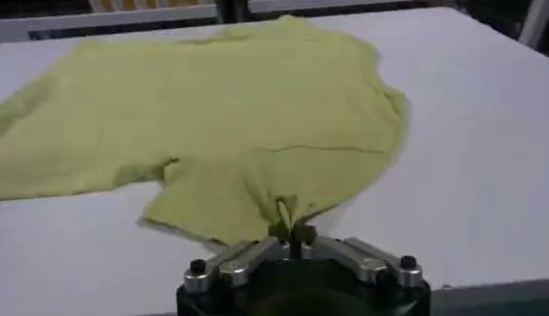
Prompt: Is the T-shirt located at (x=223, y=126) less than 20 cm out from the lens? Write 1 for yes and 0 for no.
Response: 0

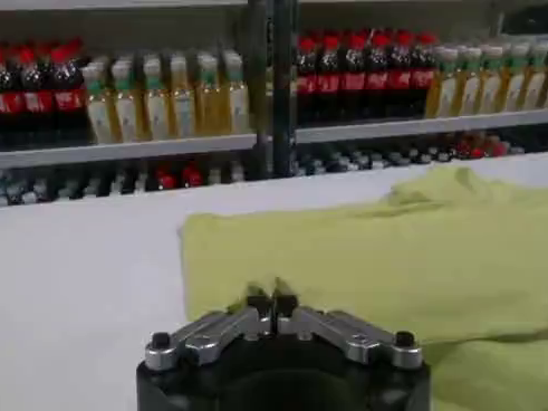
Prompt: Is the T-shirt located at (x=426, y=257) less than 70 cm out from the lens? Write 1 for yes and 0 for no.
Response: 1

